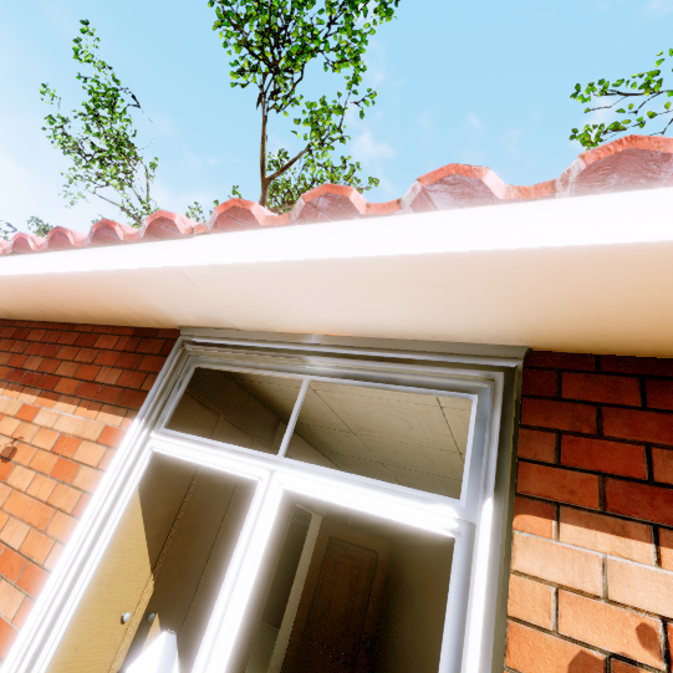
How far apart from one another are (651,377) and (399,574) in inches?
204

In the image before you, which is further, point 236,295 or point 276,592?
point 276,592

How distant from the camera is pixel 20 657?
5.76 ft

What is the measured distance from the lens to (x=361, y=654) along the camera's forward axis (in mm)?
4628

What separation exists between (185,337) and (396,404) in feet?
5.12

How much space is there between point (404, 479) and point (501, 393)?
387 centimetres

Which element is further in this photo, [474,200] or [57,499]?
[57,499]

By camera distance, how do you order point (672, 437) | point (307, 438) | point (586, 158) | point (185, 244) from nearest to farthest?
point (586, 158) < point (672, 437) < point (185, 244) < point (307, 438)

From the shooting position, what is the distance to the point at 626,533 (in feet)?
4.28

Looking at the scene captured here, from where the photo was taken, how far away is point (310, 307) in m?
1.90

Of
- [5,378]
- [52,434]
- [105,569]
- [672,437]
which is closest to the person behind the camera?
[672,437]

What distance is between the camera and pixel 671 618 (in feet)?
3.86

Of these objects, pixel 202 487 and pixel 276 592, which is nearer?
pixel 202 487

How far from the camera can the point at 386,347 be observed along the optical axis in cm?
194

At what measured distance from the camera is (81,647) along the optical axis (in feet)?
6.89

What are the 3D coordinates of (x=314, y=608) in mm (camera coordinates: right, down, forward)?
(-285, 3275, 4899)

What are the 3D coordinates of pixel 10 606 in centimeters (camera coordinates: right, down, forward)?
(-164, 135, 194)

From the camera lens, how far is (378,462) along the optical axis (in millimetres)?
4750

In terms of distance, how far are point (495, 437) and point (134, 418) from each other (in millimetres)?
1971

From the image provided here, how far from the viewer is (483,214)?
136cm

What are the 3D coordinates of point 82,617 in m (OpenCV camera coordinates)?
(-1.36, 1.50, 2.10)

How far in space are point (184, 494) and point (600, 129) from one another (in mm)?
8846

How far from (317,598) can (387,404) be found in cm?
336
